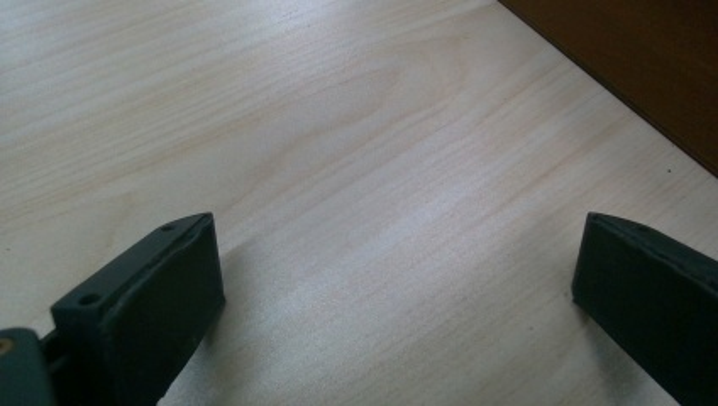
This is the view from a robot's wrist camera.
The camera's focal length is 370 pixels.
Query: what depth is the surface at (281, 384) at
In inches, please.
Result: Close to 3.5 in.
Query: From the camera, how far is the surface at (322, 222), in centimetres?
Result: Roughly 10.9 cm from the viewpoint.
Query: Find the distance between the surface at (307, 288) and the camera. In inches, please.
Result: The camera is 3.9 in from the surface at (307, 288).
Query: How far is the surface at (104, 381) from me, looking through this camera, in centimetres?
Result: About 5.2 cm from the camera.
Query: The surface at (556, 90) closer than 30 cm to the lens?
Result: yes
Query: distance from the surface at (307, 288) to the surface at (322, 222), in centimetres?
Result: Best guess: 2.0 cm.
